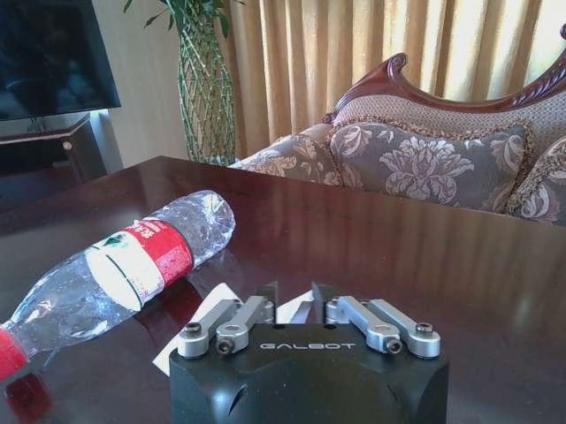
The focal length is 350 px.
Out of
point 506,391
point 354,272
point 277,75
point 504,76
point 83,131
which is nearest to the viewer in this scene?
point 506,391

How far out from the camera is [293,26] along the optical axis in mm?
2147

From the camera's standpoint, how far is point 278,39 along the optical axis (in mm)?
2248

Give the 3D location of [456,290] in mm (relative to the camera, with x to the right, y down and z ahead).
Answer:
(135, 58, 262)

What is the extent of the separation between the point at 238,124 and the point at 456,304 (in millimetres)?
2589

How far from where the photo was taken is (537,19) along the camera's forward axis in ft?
5.04

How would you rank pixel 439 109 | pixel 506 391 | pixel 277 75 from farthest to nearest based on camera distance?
pixel 277 75, pixel 439 109, pixel 506 391

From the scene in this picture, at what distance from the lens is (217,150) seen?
6.777 ft

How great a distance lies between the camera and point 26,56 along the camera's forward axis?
5.965 ft

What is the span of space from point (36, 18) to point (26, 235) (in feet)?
6.35

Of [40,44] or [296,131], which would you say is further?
[296,131]

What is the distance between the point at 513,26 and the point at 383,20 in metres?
0.62

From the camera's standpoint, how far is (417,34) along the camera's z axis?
1.81 m

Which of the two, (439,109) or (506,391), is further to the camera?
(439,109)

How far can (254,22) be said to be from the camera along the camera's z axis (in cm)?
227.4

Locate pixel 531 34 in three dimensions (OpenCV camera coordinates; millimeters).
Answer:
(1152, -825, 1569)

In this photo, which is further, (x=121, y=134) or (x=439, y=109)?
(x=121, y=134)

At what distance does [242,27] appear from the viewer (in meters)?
2.32

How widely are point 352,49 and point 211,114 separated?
920 mm

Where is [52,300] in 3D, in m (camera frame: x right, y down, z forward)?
(-0.155, 0.059, 0.234)

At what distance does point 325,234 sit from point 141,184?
1.106ft

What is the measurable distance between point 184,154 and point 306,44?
129.0 centimetres

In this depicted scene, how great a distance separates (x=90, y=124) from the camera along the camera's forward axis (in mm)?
2211
